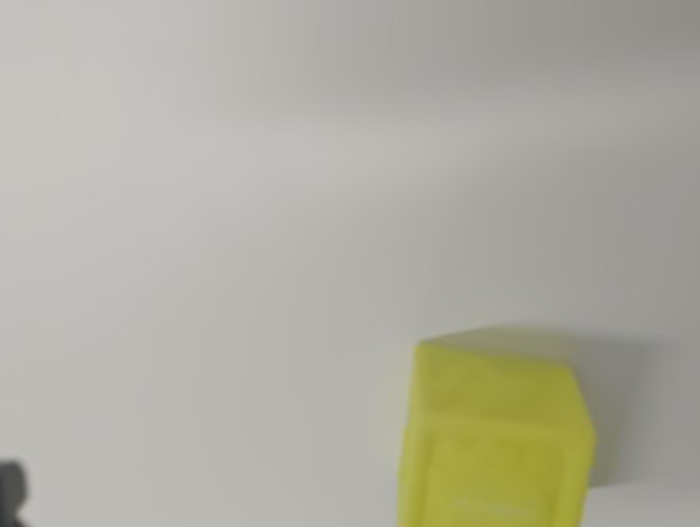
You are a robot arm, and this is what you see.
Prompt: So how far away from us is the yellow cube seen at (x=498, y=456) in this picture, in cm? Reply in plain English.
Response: The depth is 27.6 cm.

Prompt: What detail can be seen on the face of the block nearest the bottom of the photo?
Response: It has a recessed-looking panel framed by a border.

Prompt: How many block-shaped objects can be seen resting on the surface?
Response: There is one block-shaped object.

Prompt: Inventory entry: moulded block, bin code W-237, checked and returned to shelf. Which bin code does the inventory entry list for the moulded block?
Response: The bin code listed is W-237.

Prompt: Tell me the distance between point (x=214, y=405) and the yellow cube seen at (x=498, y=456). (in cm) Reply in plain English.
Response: Roughly 11.0 cm in a straight line.

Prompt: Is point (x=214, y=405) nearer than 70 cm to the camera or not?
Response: Yes

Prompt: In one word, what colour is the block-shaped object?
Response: Yellow

